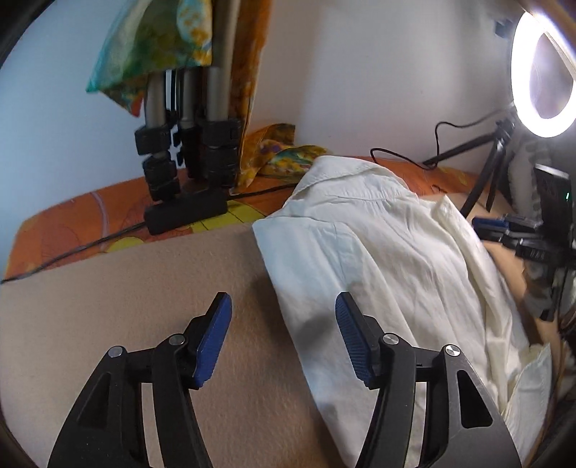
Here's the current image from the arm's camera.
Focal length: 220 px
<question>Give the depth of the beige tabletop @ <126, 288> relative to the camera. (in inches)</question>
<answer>approximately 5.2 in</answer>
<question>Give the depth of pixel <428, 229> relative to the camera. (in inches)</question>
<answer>approximately 7.5 in</answer>
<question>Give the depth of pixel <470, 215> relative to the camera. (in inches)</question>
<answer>approximately 10.6 in</answer>
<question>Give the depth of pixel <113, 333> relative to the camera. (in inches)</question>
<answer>approximately 4.4 in</answer>
